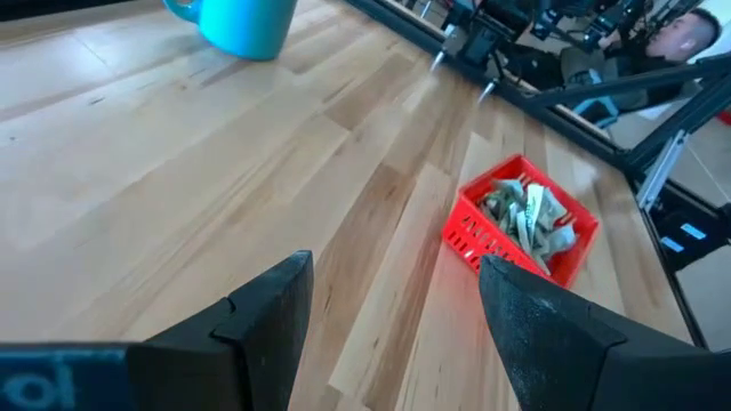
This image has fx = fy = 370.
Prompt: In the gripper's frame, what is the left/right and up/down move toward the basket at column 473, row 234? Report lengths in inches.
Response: 3 in right; 3 in down.

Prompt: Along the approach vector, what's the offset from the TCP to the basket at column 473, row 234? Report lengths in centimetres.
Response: 20 cm.

